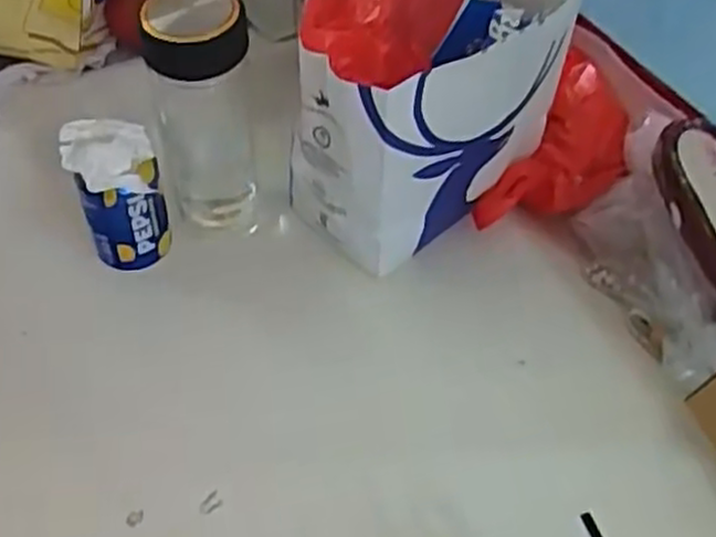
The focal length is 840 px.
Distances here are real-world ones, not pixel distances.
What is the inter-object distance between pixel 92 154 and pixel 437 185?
267mm

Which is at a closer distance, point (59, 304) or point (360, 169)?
point (360, 169)

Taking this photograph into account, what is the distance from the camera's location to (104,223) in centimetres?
65.9

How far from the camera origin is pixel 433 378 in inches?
25.65

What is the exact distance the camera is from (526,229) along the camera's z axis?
75.8 centimetres

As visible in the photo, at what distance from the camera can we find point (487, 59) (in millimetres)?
589

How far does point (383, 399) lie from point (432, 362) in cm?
4.8

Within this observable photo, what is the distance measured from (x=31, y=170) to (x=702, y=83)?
654 millimetres

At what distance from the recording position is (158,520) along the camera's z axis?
1.929 feet

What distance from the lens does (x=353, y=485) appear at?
1.985 ft

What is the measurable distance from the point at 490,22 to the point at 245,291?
291 millimetres

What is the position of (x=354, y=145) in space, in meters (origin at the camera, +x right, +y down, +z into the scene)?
(-0.003, -0.089, 0.605)

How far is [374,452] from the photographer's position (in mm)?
619

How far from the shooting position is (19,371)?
25.98 inches

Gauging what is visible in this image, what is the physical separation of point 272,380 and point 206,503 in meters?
0.11

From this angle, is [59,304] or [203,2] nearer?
[203,2]

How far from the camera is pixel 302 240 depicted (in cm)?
73.2

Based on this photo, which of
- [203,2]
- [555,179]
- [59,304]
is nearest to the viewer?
[203,2]

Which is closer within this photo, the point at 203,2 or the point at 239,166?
the point at 203,2

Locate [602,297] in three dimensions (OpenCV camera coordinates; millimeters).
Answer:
(212, 25, 748)

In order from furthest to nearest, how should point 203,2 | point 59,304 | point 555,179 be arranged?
1. point 555,179
2. point 59,304
3. point 203,2

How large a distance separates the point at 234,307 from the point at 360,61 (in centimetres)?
23.2

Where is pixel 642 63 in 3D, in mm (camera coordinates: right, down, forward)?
(293, -212, 883)
